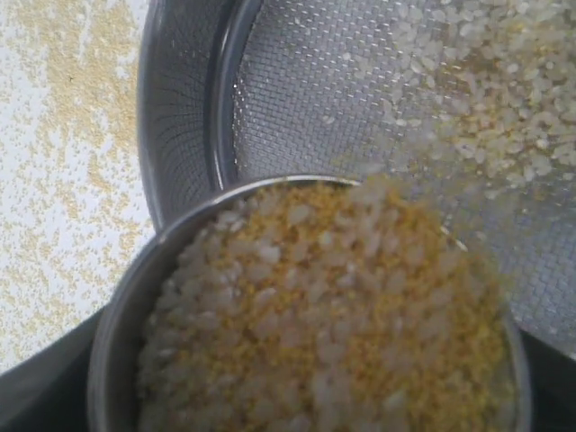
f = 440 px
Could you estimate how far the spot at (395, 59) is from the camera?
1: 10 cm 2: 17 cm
2

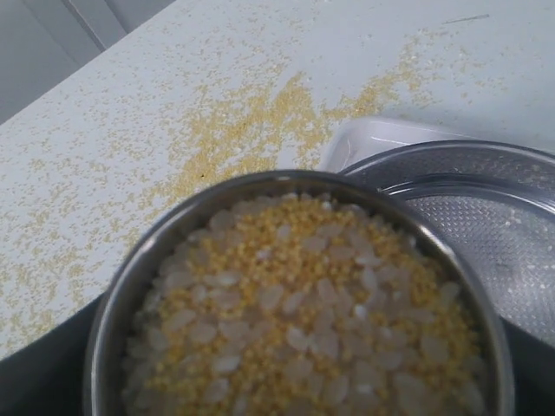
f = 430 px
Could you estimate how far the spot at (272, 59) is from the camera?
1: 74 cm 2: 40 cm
2

